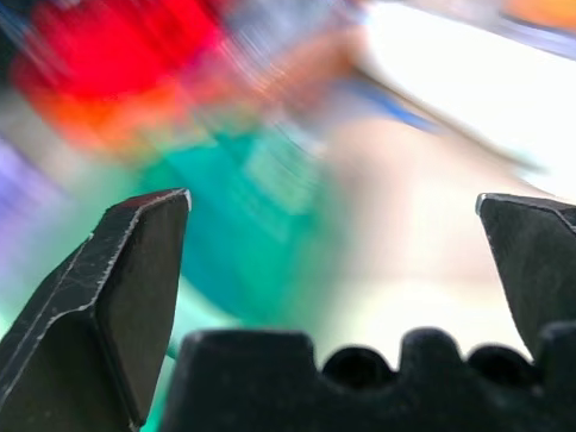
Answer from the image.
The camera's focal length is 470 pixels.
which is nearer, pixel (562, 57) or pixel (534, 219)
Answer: pixel (534, 219)
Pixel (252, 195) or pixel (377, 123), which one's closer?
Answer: pixel (252, 195)
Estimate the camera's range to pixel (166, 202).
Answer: 0.091 meters
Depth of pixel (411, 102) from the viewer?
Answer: 0.286 meters
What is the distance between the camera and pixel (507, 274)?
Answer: 0.096 meters
